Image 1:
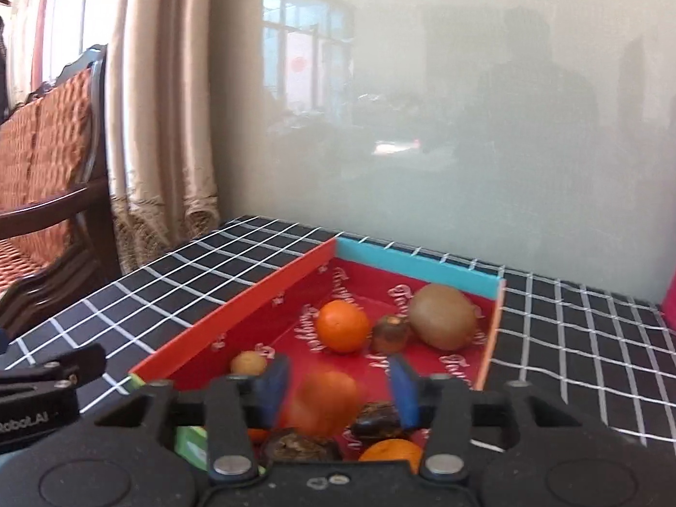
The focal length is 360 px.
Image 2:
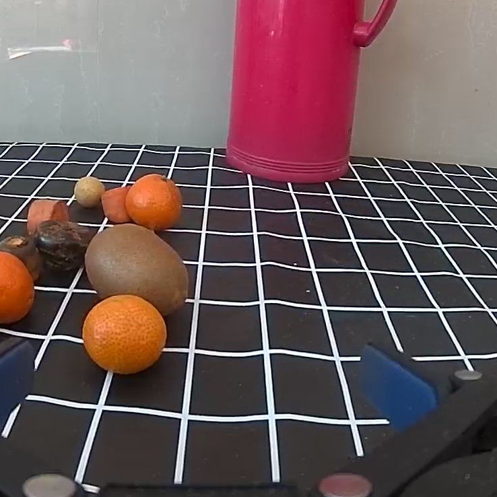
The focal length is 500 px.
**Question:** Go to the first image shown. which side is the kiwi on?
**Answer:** right

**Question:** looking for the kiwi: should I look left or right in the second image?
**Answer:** left

